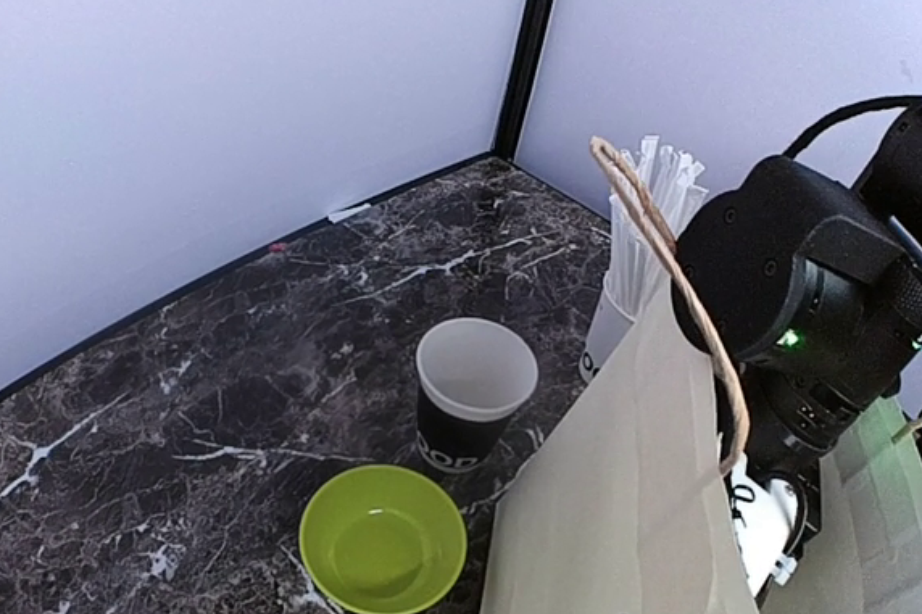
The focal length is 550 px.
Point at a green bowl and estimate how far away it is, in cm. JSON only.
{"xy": [382, 535], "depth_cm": 40.1}
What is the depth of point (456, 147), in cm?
81.3
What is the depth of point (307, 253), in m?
0.621
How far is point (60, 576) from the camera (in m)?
0.352
